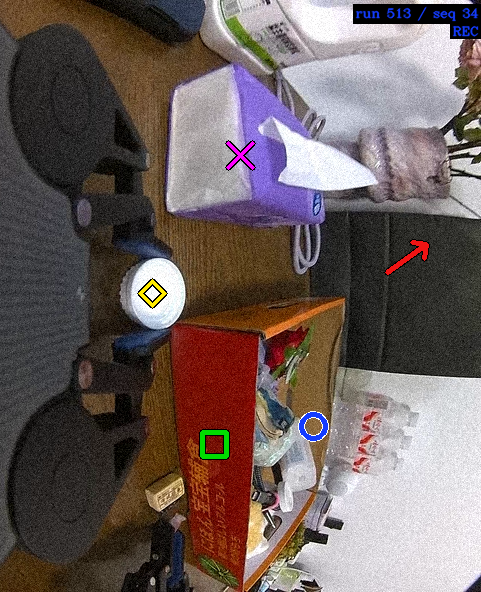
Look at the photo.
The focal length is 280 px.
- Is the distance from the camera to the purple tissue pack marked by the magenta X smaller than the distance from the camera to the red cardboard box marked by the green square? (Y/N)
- Y
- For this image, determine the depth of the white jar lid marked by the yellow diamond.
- 5.2 in
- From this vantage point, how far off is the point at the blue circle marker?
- 13.6 in
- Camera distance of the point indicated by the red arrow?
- 12.8 in
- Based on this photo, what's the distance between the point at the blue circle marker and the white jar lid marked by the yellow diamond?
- 12.6 in
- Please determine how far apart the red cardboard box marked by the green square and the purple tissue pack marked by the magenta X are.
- 6.9 in
